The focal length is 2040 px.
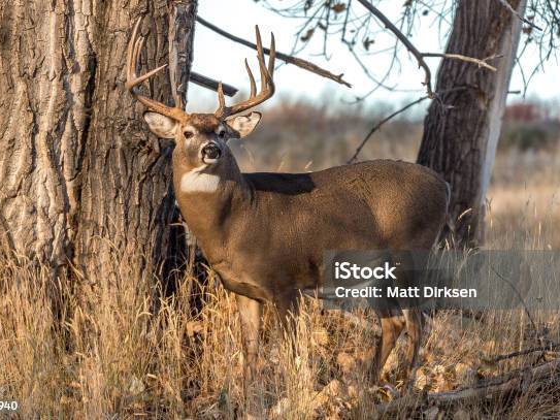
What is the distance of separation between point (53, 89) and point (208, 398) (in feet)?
7.93

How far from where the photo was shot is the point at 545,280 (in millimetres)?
15225

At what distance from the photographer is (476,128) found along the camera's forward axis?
18.8m

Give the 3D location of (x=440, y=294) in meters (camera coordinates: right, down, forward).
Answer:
(1.17, 0.62, 14.86)

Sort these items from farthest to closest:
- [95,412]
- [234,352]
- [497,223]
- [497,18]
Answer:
[497,223] → [497,18] → [234,352] → [95,412]

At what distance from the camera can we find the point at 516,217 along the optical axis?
108ft

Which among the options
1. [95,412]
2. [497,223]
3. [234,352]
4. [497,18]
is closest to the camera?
[95,412]

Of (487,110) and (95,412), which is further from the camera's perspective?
(487,110)

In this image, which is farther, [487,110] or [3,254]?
[487,110]

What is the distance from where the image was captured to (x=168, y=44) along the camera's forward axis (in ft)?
44.5

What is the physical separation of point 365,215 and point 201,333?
1343 mm

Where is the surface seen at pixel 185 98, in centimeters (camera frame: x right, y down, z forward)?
(-64, -76, 1387)

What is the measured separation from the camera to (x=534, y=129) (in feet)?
165

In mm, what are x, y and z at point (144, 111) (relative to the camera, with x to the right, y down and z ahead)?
(-831, -603, 12557)

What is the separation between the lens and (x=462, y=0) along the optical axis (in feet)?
61.7

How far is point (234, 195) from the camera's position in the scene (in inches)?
497

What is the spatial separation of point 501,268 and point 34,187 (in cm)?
421

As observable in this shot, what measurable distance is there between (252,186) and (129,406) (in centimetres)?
206

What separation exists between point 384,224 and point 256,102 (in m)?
1.46

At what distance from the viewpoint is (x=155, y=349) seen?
1261 cm

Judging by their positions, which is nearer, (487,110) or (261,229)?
(261,229)

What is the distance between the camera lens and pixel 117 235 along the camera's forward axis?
1337cm

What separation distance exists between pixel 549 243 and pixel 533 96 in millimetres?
37412
